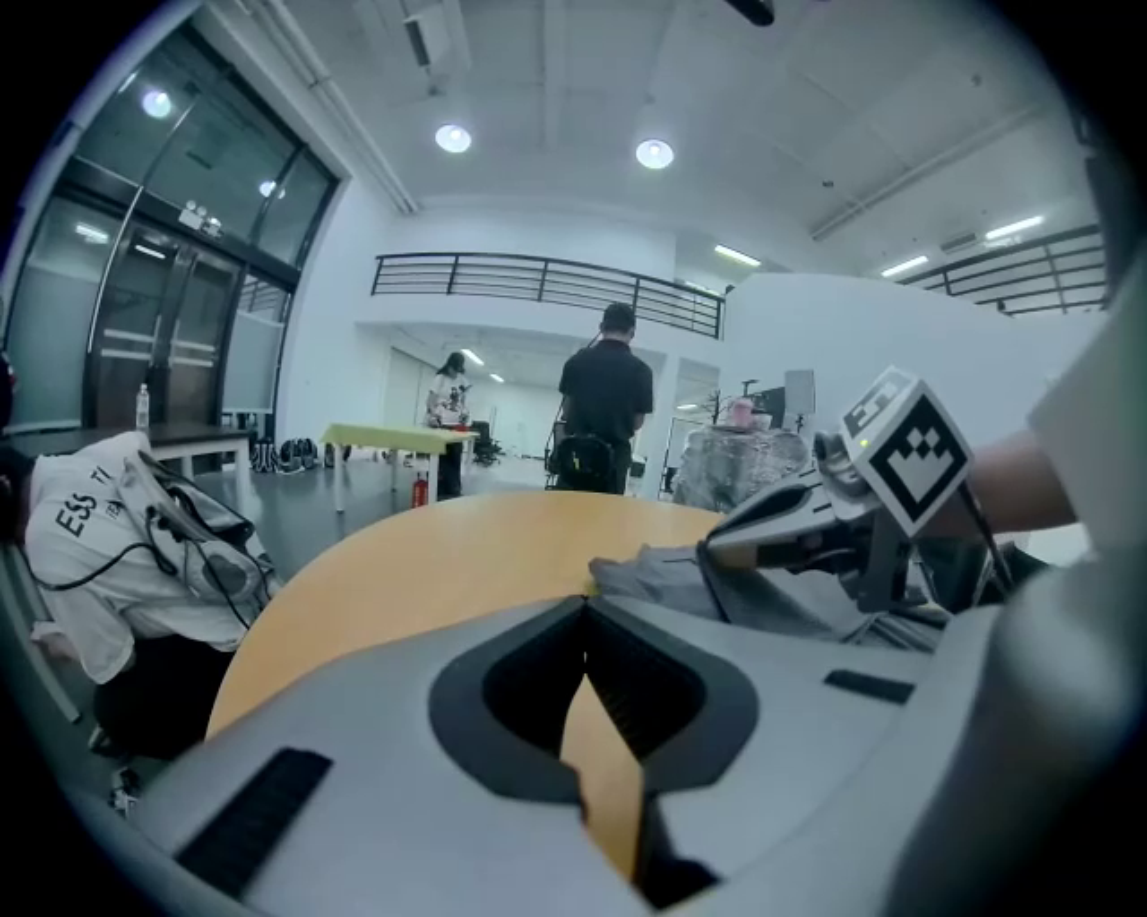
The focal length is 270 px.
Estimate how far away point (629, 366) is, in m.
1.27
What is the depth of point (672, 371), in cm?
401.0
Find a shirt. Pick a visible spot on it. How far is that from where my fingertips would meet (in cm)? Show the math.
Where the fingertips would meet: at (598, 586), depth: about 11.0 cm
Shirt: at (606, 387), depth: about 128.4 cm
Ahead = object depth - fingertip depth = 128.4 - 11.0 = 117.4 cm
Right of the fingertips: about 12.3 cm
Down from the fingertips: about -41.4 cm
Distance = sqrt(ahead^2 + right^2 + down^2) = sqrt(117.4^2 + 12.3^2 + (-41.4)^2) = 125.1 cm
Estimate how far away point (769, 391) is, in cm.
247.2
